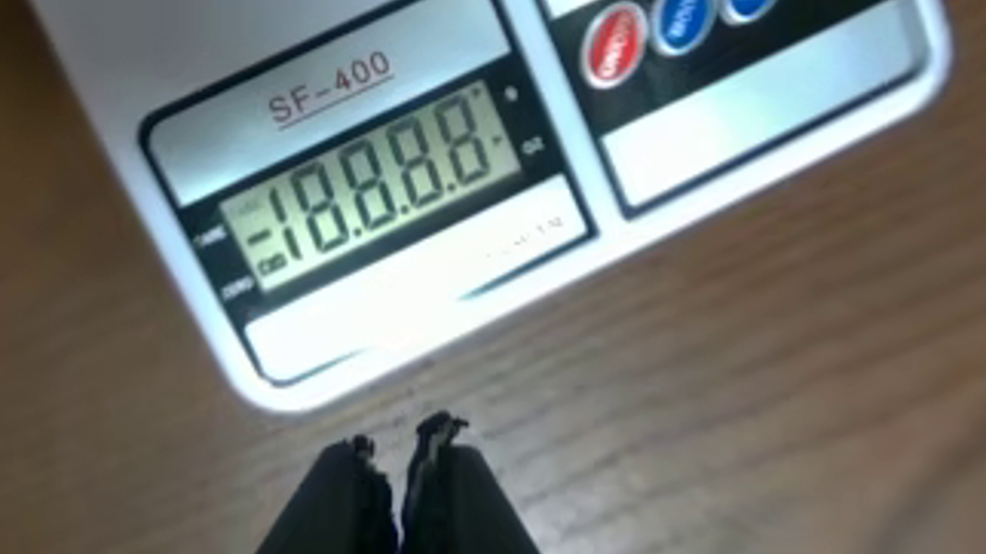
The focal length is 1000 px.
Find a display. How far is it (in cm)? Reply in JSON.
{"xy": [341, 200], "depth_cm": 17.8}
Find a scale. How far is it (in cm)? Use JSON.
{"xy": [448, 59], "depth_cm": 17.7}
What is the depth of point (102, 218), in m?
0.191
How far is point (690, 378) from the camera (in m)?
0.204
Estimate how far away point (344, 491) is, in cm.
8.3
